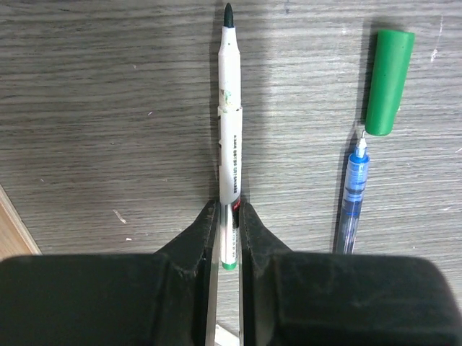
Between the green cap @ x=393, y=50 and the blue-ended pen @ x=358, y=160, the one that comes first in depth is the green cap.
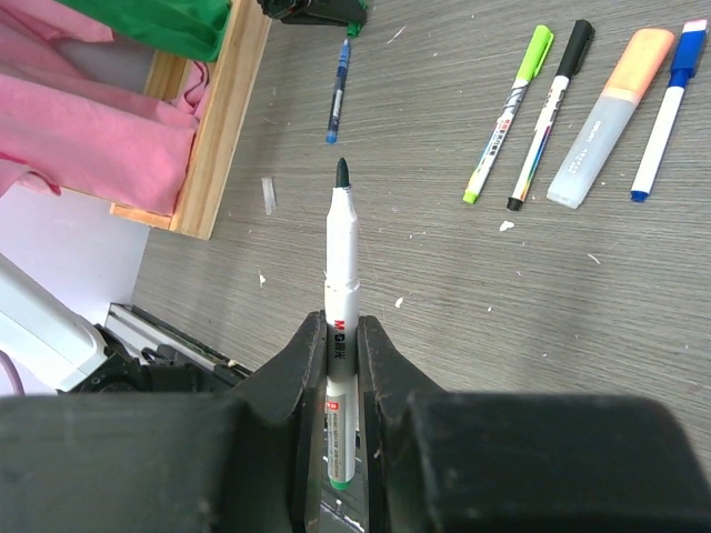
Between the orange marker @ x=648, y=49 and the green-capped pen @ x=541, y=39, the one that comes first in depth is the orange marker.
